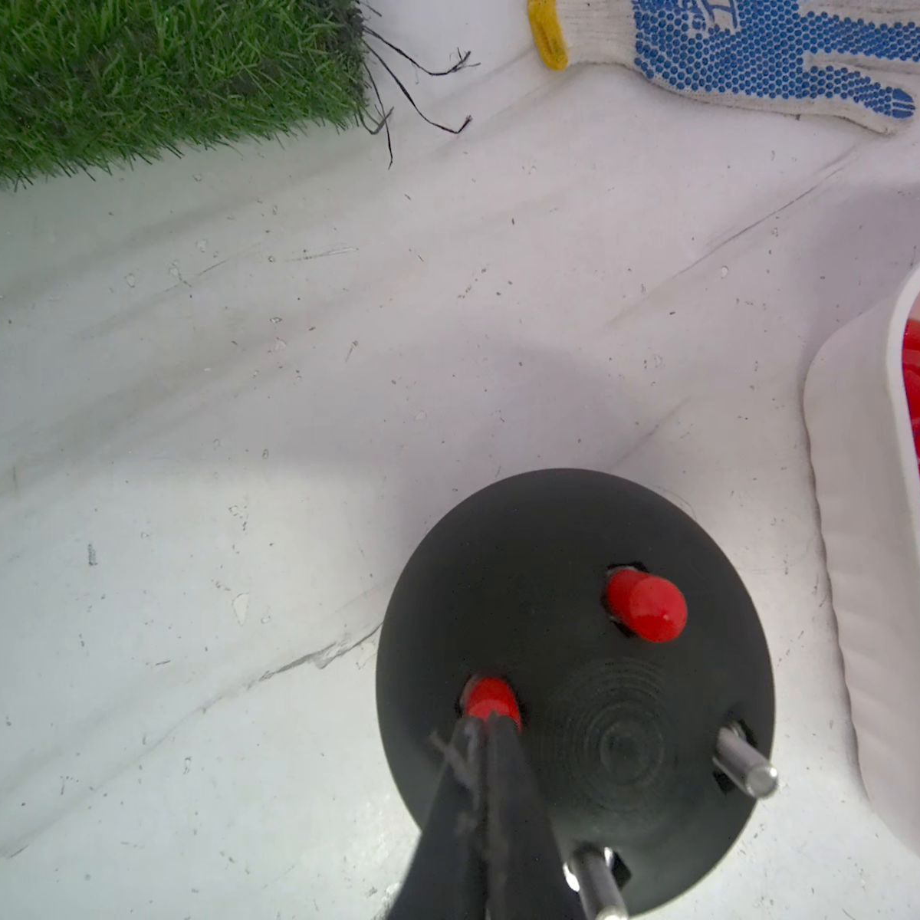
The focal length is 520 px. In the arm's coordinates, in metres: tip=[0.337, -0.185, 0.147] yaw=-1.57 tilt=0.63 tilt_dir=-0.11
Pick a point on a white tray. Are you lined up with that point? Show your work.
White tray: at (845, 557)
Spot straight below the gripper: (472, 626)
Error right in the image: about 0.156 m
Error up in the image: about 0.027 m
Image right, in the arm's axes = (cos(yaw), sin(yaw)) = (cos(-1.57), sin(-1.57)) = (0.001, -1.000)
Image up, in the arm's axes = (-sin(yaw), cos(yaw)) = (1.000, 0.001)
Move = error right * image right + error up * image up = 0.156 * (0.001, -1.000) + 0.027 * (1.000, 0.001) = (0.027, -0.156) m
Target = tip + move = (0.337, -0.185) + (0.027, -0.156) = (0.364, -0.341) m
Distance to move = sqrt(0.027^2 + (-0.156)^2) = 0.158 m
Lined up (within 0.02 m)? 0.158 >= 0.02, so no
